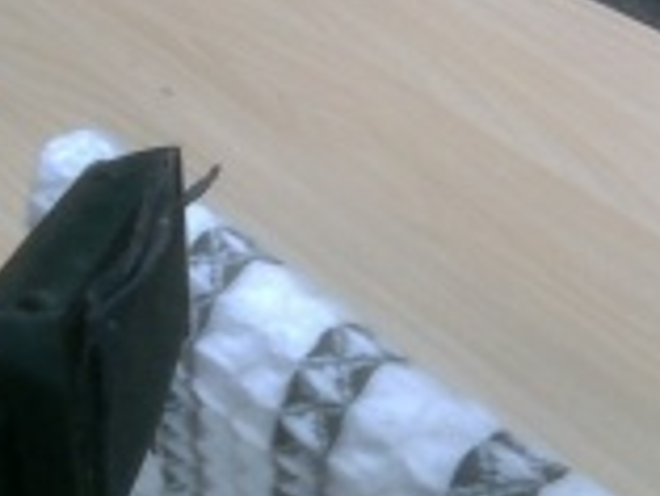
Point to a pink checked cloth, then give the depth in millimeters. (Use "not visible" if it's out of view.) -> not visible
